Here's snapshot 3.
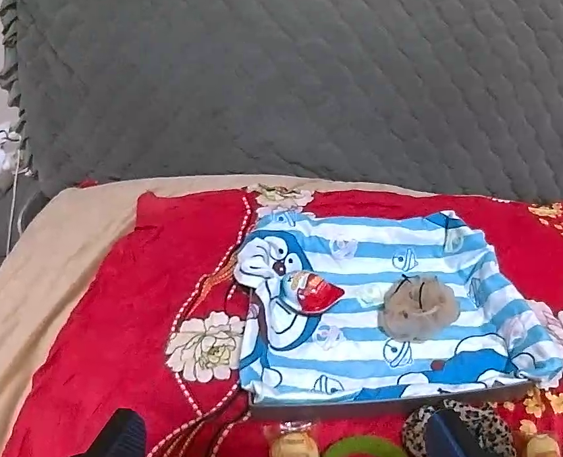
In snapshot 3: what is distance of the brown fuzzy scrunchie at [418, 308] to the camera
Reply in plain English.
Approximately 43.0 centimeters.
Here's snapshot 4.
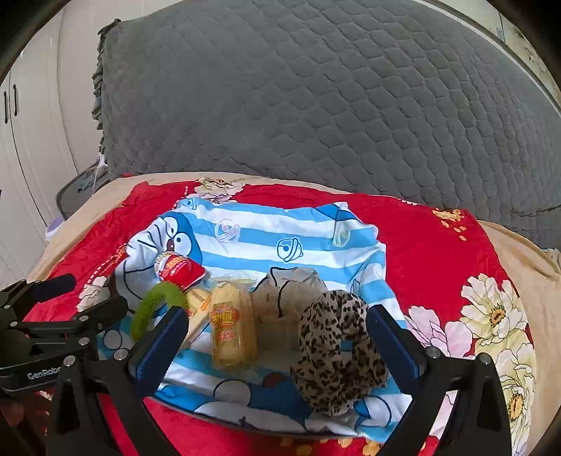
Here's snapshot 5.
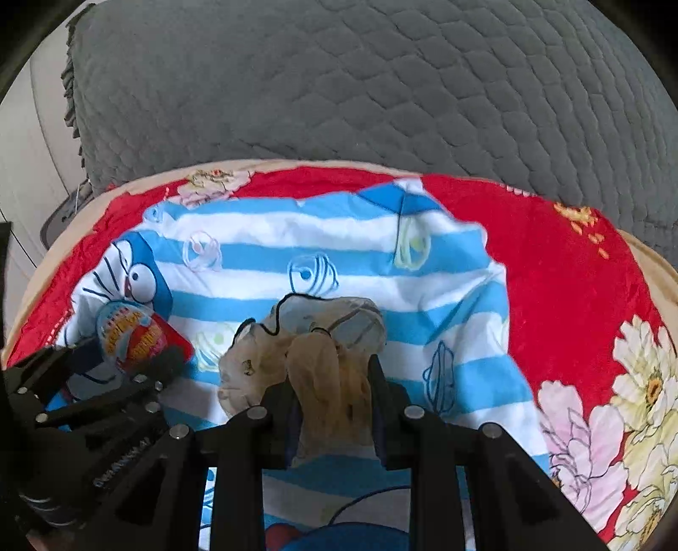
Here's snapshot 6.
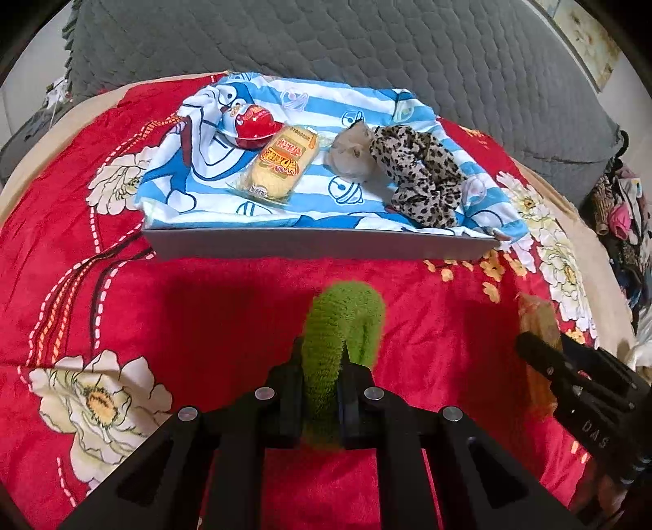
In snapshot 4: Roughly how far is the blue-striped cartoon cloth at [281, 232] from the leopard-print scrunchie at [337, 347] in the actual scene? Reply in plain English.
17.3 centimeters or so.
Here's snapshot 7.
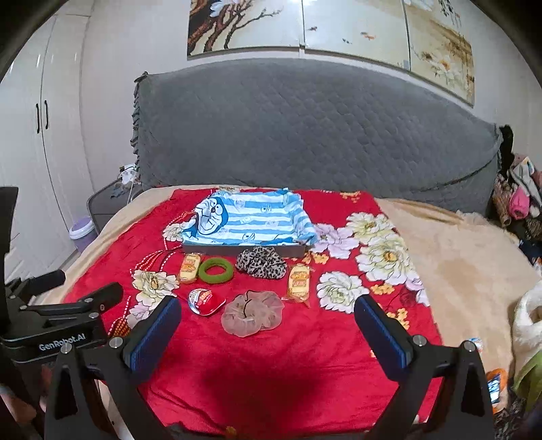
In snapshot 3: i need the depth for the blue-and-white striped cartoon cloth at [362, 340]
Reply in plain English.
I'd say 43.3 centimeters.
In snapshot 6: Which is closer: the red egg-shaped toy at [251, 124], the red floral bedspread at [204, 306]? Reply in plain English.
The red floral bedspread is closer to the camera.
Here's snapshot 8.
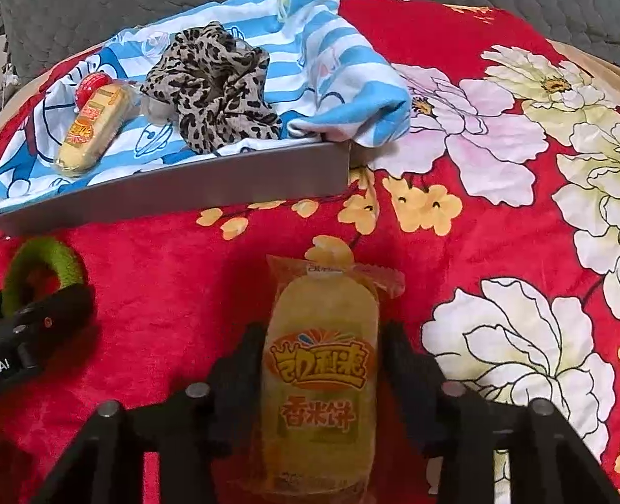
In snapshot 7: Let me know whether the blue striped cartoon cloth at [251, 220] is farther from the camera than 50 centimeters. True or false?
true
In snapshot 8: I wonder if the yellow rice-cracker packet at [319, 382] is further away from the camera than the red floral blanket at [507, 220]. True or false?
false
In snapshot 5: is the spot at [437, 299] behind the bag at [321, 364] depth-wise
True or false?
true
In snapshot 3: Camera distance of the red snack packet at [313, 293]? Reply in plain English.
About 44.6 centimeters.
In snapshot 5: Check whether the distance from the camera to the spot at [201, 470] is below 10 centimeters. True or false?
true
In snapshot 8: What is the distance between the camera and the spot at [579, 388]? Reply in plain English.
It's about 9.0 centimeters away.
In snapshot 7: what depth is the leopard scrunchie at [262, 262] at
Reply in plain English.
Somewhere near 42.8 centimeters.
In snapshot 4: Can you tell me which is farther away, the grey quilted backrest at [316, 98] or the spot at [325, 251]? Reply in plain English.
Probably the grey quilted backrest at [316, 98].
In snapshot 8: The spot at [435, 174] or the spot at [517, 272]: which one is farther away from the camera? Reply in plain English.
The spot at [435, 174] is farther.
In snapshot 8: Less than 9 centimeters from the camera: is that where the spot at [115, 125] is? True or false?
false
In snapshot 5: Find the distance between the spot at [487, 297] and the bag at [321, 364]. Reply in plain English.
~8.4 centimeters
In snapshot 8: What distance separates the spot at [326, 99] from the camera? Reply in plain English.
The camera is 14.4 centimeters from the spot at [326, 99].
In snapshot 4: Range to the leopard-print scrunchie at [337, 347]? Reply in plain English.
Somewhere near 13.2 centimeters.
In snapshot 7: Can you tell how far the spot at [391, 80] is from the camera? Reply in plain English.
The depth is 61.2 centimeters.
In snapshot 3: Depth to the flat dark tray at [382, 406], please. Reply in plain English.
It's roughly 34.8 centimeters from the lens.
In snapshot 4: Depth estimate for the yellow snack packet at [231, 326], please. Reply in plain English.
17.4 centimeters from the camera.
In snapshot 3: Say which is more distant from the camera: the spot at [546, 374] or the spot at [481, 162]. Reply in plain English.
The spot at [481, 162].
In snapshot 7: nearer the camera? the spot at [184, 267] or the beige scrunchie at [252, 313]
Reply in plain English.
The beige scrunchie at [252, 313] is closer to the camera.
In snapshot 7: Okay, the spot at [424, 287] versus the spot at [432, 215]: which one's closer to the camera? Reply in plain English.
That's the spot at [424, 287].
